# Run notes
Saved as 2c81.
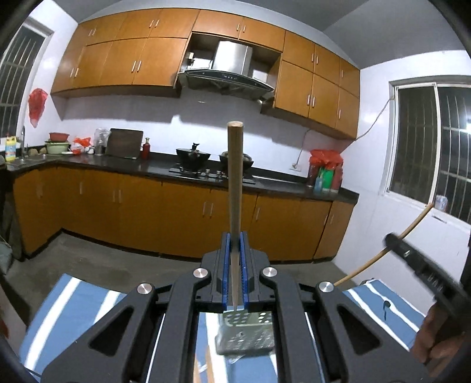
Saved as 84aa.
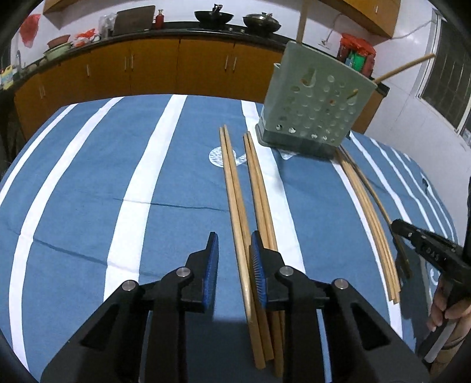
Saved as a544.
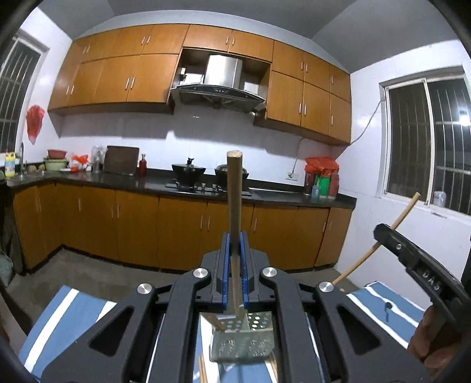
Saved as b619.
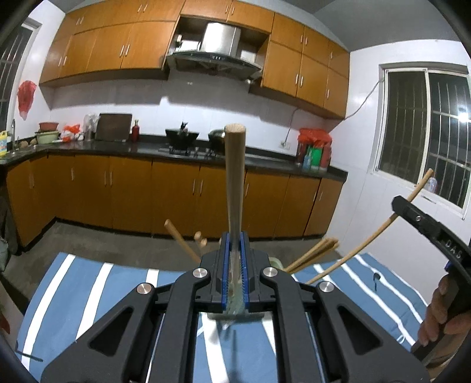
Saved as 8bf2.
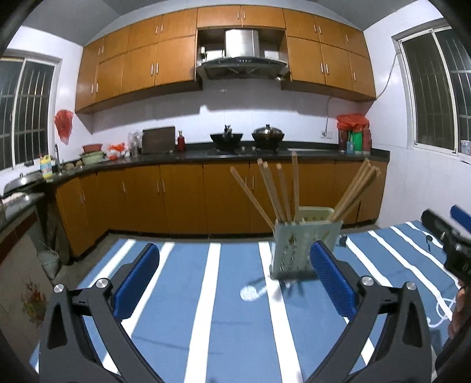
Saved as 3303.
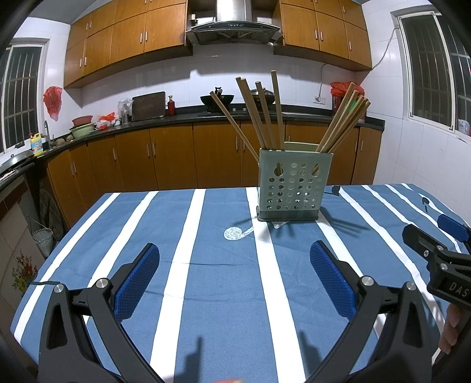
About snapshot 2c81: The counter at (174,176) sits 4.3 ft from the camera.
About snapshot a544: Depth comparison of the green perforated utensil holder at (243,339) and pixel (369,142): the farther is pixel (369,142).
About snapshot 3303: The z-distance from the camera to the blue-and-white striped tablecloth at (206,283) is 0.7 ft.
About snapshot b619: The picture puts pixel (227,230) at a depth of 5.4 ft.
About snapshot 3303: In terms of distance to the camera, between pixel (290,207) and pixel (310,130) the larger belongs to pixel (310,130).
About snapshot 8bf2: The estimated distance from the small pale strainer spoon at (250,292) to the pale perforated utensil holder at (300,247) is 0.4 ft.
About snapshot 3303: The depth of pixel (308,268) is 0.8 ft.
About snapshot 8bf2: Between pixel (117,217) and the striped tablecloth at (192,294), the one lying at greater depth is pixel (117,217).
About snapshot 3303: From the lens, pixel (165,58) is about 4.9 ft away.
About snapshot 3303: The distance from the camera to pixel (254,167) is 5.1 ft.
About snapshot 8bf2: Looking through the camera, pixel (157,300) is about 0.9 ft away.
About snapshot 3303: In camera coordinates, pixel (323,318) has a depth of 0.5 ft.
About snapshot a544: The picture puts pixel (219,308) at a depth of 0.2 ft.
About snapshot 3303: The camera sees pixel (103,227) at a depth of 1.0 ft.
